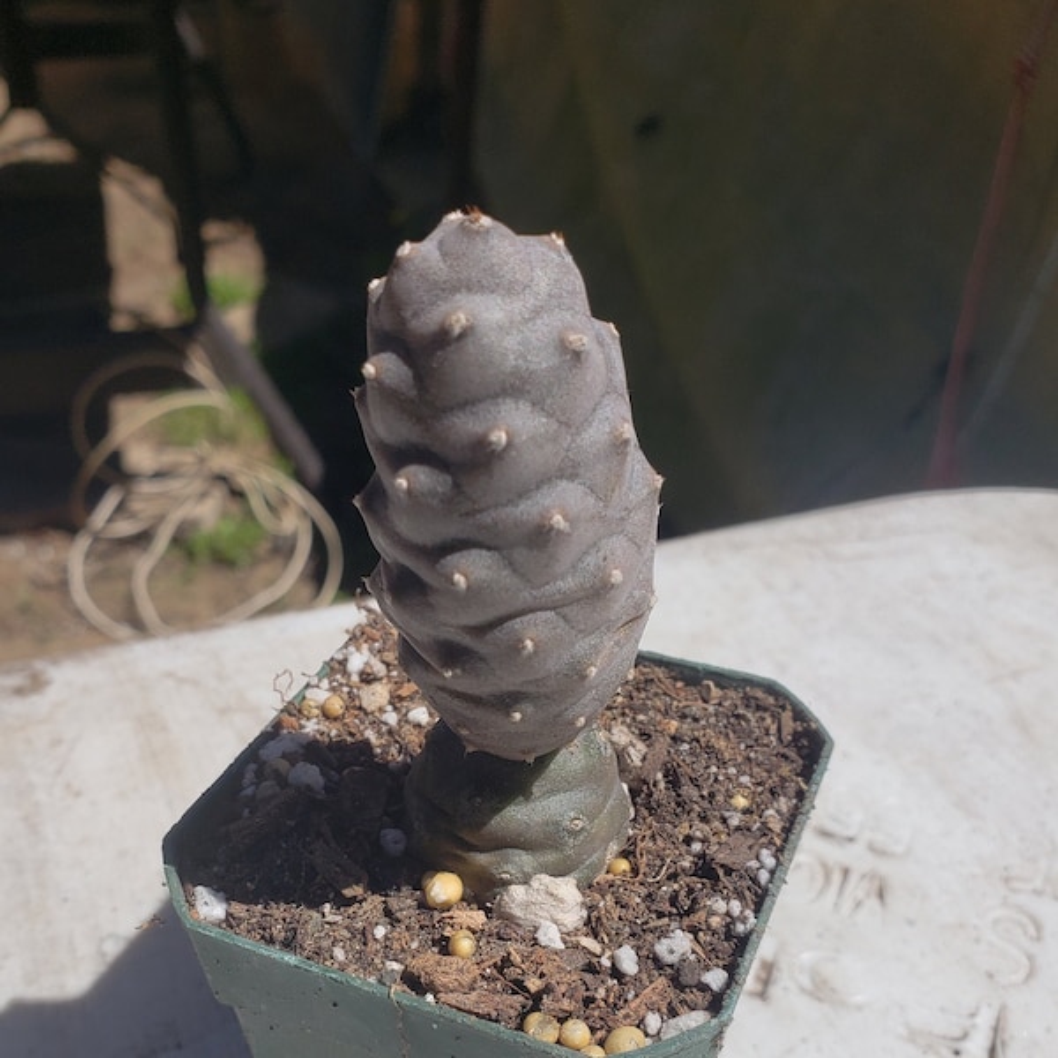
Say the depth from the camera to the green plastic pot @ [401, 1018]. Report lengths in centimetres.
Around 27.3 cm.
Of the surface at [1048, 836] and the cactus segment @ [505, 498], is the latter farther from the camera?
no
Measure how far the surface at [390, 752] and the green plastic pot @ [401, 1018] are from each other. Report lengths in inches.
2.5 in or so.
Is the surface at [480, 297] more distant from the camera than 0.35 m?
no
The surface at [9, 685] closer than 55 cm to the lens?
yes
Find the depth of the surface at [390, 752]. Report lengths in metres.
The camera is 0.327 m from the surface at [390, 752].
